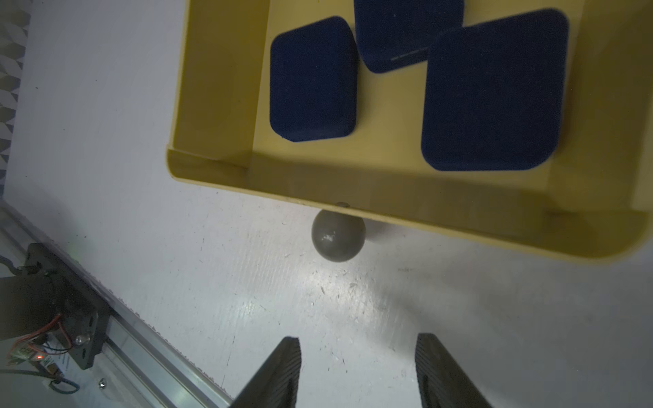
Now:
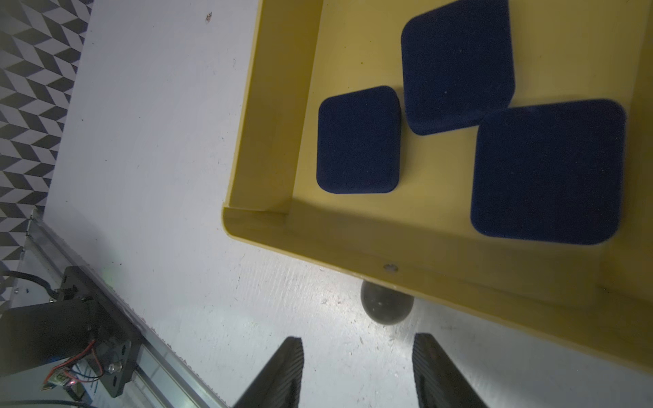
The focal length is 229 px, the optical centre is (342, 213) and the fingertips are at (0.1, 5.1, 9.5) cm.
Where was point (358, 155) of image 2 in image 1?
[310, 94]
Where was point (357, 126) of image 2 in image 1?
[309, 62]
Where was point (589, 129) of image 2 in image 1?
[533, 42]
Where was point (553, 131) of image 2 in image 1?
[498, 47]
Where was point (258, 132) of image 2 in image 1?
[206, 72]
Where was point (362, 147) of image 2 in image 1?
[314, 85]
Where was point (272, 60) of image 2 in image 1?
out of view
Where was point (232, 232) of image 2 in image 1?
[177, 175]
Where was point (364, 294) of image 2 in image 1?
[315, 230]
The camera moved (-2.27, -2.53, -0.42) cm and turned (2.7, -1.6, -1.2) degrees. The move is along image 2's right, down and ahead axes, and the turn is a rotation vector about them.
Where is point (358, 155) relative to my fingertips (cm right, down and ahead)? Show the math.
Same point in image 1: (310, 94)
Lens distortion: small
Without the rotation = (310, 94) rotated by (-2.7, 1.6, 1.2) degrees = (319, 107)
Parallax in y = 107 - 155 = -48 px
Pixels from centre = 107 - 213 = -106 px
Depth = (focal length × move down - pixels from centre × move ahead) / parallax = (229 × (-2.53) - (-106) × (-0.42)) / (-48) = (-579.37 - 44.52) / (-48) = -623.89 / (-48) = 13.0 cm
Right of the camera ≈ 0.9 cm
Down from the camera ≈ -3.1 cm
From the fingertips = (right, down, depth) - fingertips = (0.9, -3.1, 13.0) - (0.1, 5.1, 9.5) = (0.8, -8.2, 3.5) cm
If I closed now, would that point be between the fingertips? no
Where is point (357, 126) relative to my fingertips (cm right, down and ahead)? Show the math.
Same point in image 1: (309, 62)
Lens distortion: small
Without the rotation = (309, 62) rotated by (-2.7, 1.6, 1.2) degrees = (319, 77)
Parallax in y = 77 - 126 = -49 px
Pixels from centre = 77 - 213 = -136 px
Depth = (focal length × move down - pixels from centre × move ahead) / parallax = (229 × (-2.53) - (-136) × (-0.42)) / (-49) = (-579.37 - 57.12) / (-49) = -636.49 / (-49) = 13.0 cm
Right of the camera ≈ 0.9 cm
Down from the camera ≈ -4.6 cm
From the fingertips = (right, down, depth) - fingertips = (0.9, -4.6, 13.0) - (0.1, 5.1, 9.5) = (0.8, -9.7, 3.5) cm
If I closed now, would that point be between the fingertips? no
